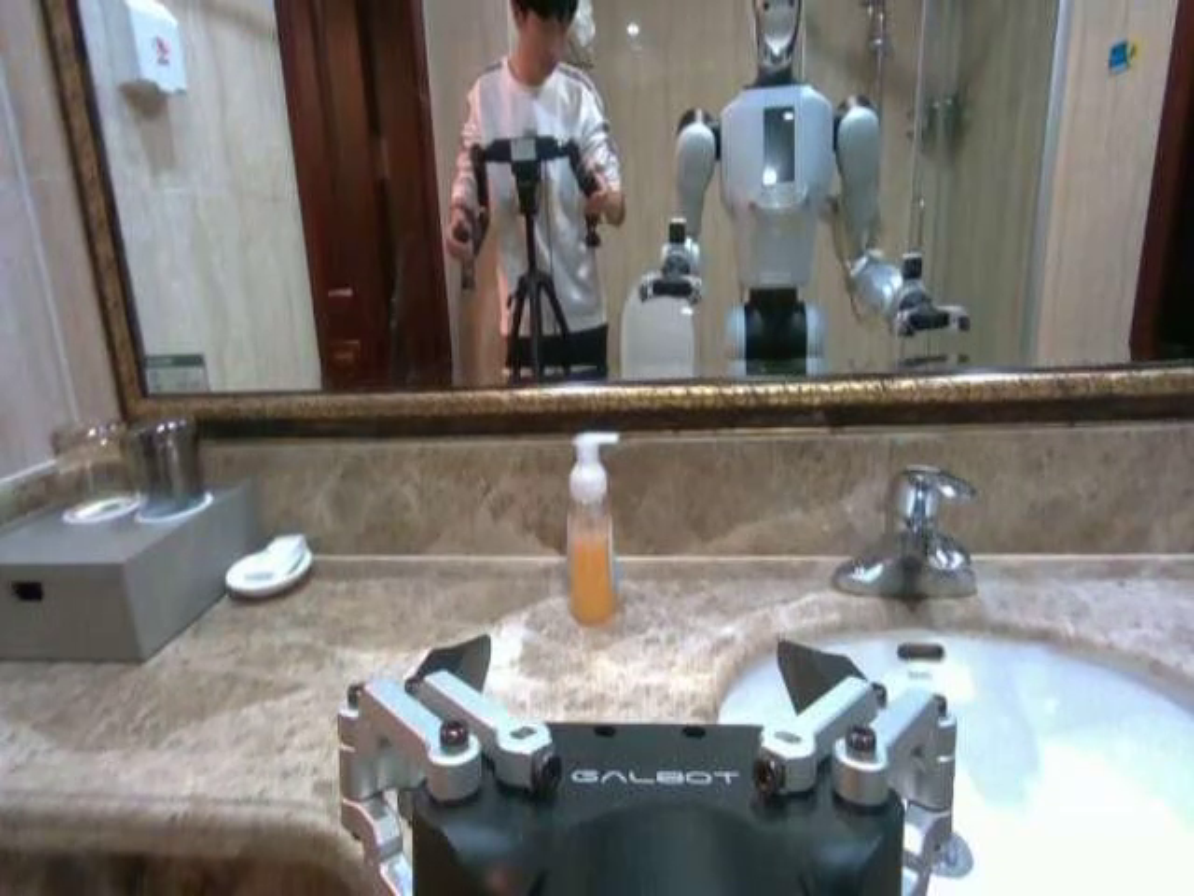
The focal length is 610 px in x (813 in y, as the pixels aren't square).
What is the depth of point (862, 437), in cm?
72.4
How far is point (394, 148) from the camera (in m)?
2.02
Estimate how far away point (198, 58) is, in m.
1.07
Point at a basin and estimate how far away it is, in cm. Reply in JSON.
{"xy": [1075, 745], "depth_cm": 58.5}
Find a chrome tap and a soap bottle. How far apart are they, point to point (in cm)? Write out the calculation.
Chrome tap: pixel (915, 560), depth ≈ 63.9 cm
Soap bottle: pixel (590, 521), depth ≈ 65.4 cm
Offset in the image plane ≈ 34.5 cm
Depth offset = 65.4 - 63.9 = 1.5 cm
Straight-line distance = √(offset in the image plane² + depth offset²) = √(34.5² + 1.5²) = 34.5 cm
